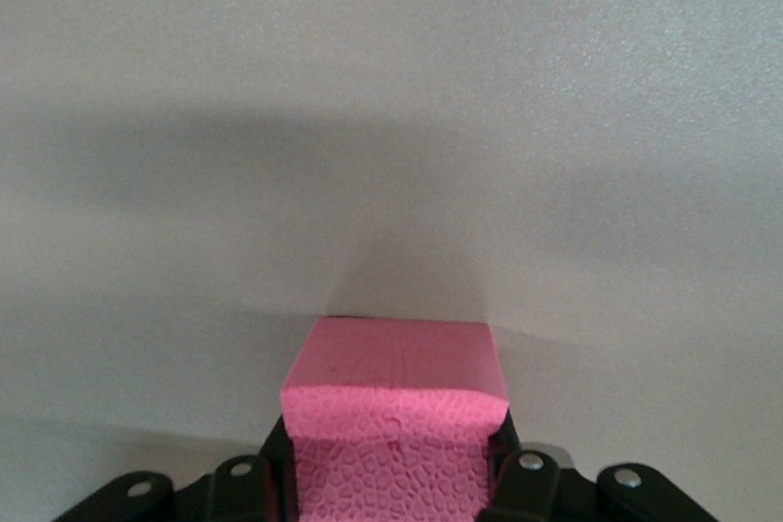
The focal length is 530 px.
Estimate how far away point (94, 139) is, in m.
0.176
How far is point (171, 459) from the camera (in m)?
0.203
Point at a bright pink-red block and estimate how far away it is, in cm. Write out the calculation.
Pixel: (394, 405)
Edge pixels: (289, 433), (493, 433)
Size in pixels = 493 - 289 = 204 px
Real size ≈ 5.1 cm
Depth = focal length × real size / size in pixels = 530 × 5.1 / 204 = 13.2 cm
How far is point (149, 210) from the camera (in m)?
0.180
